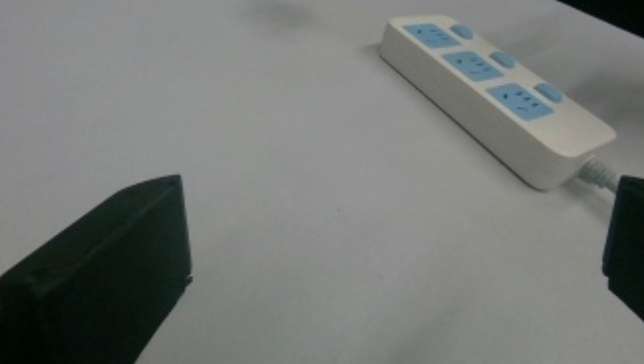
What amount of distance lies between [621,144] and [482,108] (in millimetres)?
133

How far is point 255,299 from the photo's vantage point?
0.172 metres

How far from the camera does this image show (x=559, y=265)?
0.209m

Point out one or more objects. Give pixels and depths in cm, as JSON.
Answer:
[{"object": "strip", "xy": [493, 94], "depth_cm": 26.0}]

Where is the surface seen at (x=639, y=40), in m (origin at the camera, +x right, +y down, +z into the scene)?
(0.378, -0.168, 0.475)

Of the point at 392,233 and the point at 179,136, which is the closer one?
the point at 392,233

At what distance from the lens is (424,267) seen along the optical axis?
0.195m

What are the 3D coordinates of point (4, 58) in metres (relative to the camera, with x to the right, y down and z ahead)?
(-0.176, -0.069, 0.251)

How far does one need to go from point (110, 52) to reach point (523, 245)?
10.44 inches

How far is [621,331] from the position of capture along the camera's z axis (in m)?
0.187

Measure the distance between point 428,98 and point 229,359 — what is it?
0.214m

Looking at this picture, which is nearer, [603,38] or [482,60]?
[482,60]

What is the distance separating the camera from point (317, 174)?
0.744 feet

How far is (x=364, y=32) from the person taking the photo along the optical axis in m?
0.355

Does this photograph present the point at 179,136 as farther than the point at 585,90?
No

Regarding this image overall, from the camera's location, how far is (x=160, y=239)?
7.9 centimetres

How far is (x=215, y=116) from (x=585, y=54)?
381 mm

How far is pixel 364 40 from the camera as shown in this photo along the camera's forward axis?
343 millimetres
